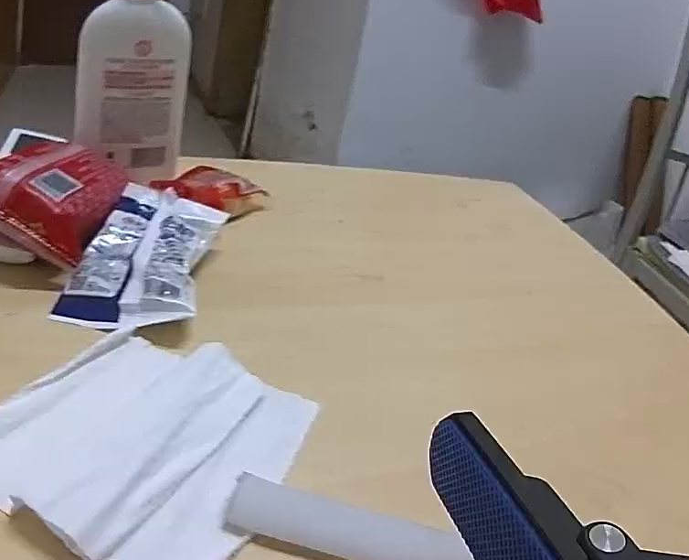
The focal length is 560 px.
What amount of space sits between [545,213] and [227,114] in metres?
2.649

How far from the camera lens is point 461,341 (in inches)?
13.60

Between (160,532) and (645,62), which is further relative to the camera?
(645,62)

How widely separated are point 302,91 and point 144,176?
1.640 metres

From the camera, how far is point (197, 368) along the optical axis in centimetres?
24.1

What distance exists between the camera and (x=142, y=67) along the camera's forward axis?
0.347 meters

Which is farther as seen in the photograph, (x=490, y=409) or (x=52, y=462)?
(x=490, y=409)

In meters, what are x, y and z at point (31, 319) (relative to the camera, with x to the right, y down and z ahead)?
(-0.157, 0.022, 0.254)

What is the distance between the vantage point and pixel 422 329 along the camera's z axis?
34.5 cm

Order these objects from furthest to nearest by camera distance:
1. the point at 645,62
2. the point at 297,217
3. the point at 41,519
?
the point at 645,62 → the point at 297,217 → the point at 41,519

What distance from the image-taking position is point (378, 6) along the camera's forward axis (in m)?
1.494

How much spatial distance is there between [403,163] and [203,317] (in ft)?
5.247

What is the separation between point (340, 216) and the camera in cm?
45.4

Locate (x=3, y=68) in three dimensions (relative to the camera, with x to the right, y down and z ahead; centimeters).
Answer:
(-191.0, -124.0, 263.6)

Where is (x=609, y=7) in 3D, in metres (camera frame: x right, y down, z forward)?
(1.095, -0.989, 1.825)

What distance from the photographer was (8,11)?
2.618 meters

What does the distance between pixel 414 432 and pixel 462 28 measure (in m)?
1.648

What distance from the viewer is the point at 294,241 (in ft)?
1.305

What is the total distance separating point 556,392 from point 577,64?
1.954m

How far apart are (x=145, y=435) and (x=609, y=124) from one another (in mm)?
2394

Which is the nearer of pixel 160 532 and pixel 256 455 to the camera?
pixel 160 532

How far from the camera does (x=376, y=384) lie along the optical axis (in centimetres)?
29.0

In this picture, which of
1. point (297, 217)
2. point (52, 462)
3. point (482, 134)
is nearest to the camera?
point (52, 462)
